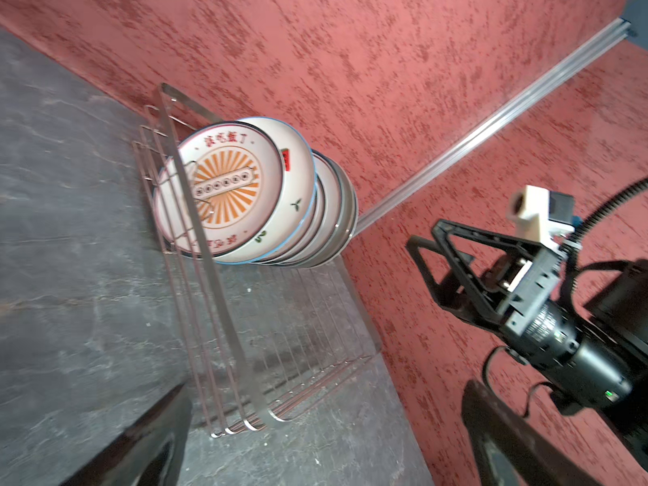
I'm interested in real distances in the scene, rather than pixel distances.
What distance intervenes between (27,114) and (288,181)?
29.6 cm

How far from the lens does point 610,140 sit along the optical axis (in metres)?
0.660

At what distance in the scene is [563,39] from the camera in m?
0.674

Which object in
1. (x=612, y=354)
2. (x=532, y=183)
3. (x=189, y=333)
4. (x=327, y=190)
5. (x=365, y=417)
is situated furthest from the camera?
(x=532, y=183)

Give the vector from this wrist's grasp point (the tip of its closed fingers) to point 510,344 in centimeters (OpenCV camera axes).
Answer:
(17.2, 3.6, 15.5)

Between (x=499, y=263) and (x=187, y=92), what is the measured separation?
0.537 metres

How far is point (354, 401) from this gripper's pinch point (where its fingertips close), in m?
0.498

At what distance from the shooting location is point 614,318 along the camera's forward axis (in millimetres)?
227

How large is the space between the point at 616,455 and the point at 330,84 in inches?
34.72

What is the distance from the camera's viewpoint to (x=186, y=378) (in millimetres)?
294

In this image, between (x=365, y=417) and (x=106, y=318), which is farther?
(x=365, y=417)

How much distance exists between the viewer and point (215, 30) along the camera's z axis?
1.412 feet

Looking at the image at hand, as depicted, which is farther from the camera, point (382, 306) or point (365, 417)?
point (382, 306)

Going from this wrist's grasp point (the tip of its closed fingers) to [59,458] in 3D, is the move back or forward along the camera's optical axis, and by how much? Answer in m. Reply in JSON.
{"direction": "forward", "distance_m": 0.099}

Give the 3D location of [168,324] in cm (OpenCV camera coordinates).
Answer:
(-17.5, 8.5, 31.0)

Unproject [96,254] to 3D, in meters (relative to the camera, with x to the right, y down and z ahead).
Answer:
(-0.237, 0.011, 0.287)

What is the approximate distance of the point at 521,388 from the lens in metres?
0.627

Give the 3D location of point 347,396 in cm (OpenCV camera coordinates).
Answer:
(4.5, 27.0, 51.6)

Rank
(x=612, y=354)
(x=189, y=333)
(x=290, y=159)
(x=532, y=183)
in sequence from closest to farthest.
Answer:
(x=612, y=354)
(x=189, y=333)
(x=290, y=159)
(x=532, y=183)

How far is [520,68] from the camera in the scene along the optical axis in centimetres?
69.9

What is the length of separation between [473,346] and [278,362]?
54.1 centimetres

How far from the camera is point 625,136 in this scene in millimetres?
646

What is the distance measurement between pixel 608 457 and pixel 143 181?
94.9 cm

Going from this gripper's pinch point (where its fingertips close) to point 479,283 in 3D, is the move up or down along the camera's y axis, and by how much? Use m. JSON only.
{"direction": "up", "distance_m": 0.021}

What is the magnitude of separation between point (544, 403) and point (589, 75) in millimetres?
796

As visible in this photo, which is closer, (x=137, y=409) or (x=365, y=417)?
(x=137, y=409)

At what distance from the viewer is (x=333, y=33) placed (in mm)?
485
